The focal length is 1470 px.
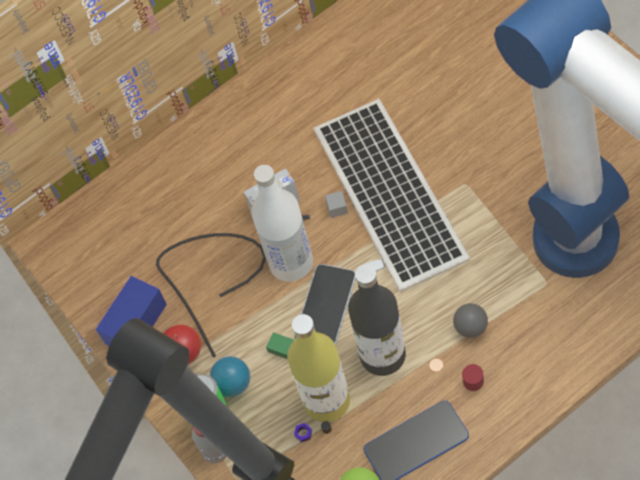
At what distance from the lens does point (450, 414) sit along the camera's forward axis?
2.330m

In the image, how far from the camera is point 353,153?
256.6 cm

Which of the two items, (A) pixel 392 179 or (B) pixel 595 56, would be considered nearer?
(B) pixel 595 56

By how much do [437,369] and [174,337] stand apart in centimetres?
43.0

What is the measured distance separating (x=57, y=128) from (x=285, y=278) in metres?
0.456

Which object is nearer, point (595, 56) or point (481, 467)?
point (595, 56)

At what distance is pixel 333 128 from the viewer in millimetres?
2591

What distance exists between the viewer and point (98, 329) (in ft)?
7.924

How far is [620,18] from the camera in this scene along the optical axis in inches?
148.55

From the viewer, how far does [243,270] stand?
2.503 m

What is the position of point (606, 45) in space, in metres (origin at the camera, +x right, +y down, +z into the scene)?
(0.384, -0.261, 1.968)

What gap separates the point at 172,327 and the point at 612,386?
1.298m

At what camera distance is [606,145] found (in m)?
2.530

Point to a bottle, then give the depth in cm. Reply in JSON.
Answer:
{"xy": [376, 324], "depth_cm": 221.2}

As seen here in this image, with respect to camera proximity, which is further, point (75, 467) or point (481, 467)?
point (481, 467)

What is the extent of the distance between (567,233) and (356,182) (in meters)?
0.413

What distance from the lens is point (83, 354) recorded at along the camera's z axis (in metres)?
3.033

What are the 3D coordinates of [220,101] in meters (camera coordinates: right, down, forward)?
(-0.181, -0.252, 2.668)
